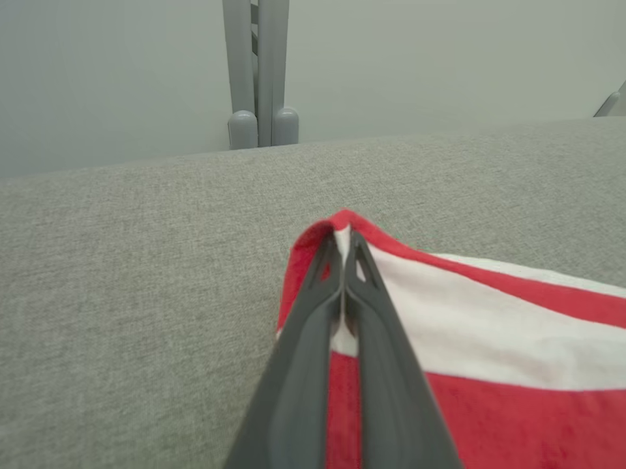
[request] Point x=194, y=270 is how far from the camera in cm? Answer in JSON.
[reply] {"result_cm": 13.6}
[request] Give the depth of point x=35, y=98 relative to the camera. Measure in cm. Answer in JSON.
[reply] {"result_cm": 36.1}
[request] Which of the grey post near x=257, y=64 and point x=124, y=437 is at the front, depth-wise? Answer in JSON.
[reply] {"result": "point x=124, y=437"}
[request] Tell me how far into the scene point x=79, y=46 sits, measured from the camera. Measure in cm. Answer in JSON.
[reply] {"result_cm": 33.9}
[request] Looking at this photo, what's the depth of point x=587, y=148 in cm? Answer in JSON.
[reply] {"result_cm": 25.9}
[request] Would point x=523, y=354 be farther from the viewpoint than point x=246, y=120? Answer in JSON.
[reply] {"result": false}
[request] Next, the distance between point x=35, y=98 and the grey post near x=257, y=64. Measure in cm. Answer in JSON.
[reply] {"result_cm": 26.5}
